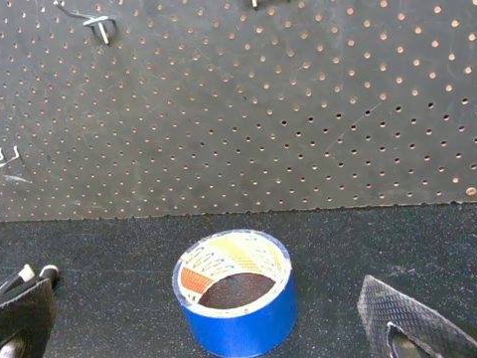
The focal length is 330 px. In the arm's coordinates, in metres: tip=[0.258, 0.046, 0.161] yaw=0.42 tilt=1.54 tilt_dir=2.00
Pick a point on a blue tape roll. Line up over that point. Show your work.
Blue tape roll: pixel (235, 289)
Spot straight below the gripper: below the image
Error right in the image ≈ -0.013 m
Error up in the image ≈ 0.135 m
Image right, in the arm's axes = (cos(yaw), sin(yaw)) = (cos(0.42), sin(0.42)) = (0.913, 0.408)
Image up, in the arm's axes = (-sin(yaw), cos(yaw)) = (-0.408, 0.913)
Move = error right * image right + error up * image up = -0.013 * (0.913, 0.408) + 0.135 * (-0.408, 0.913) = (-0.067, 0.118) m
Target = tip + move = (0.258, 0.046) + (-0.067, 0.118) = (0.191, 0.164) m
Length of the move = sqrt((-0.067)^2 + 0.118^2) = 0.136 m
Lined up before the move (within 0.02 m)? 0.136 >= 0.02, so no
